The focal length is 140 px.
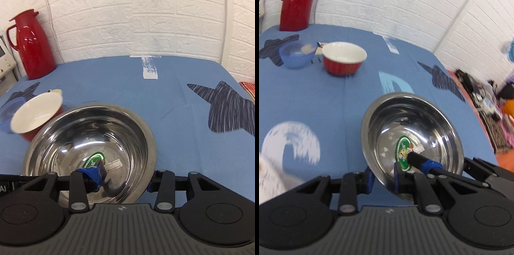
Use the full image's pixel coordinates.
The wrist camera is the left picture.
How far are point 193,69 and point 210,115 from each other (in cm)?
21.8

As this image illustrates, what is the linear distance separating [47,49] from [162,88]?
0.467m

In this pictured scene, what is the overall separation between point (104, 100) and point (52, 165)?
195mm

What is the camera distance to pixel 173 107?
0.906 feet

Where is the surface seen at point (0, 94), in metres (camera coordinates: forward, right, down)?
(0.516, -0.637, -0.170)

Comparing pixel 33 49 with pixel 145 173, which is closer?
pixel 145 173

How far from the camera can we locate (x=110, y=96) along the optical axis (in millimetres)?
318

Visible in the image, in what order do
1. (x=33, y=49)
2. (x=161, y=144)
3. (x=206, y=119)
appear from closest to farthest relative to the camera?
(x=161, y=144), (x=206, y=119), (x=33, y=49)

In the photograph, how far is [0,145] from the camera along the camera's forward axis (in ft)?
0.794

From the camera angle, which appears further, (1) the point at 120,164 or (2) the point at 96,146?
(2) the point at 96,146

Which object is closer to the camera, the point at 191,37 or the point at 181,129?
the point at 181,129

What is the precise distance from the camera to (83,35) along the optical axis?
47.1 centimetres

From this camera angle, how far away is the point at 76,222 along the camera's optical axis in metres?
0.045

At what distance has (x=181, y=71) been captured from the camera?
15.38 inches

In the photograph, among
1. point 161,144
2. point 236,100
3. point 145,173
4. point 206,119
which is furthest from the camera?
point 236,100

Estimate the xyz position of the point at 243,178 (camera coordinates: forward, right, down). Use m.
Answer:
(0.155, 0.172, 0.075)

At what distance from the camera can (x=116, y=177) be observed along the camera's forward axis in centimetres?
14.5

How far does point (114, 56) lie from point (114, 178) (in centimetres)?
50.6

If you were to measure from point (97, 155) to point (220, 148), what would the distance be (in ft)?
0.610

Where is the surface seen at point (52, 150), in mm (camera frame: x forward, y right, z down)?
(153, -87, 27)

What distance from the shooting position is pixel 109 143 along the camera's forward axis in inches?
6.74

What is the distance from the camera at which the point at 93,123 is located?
0.564 ft

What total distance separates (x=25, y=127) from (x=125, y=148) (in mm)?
210
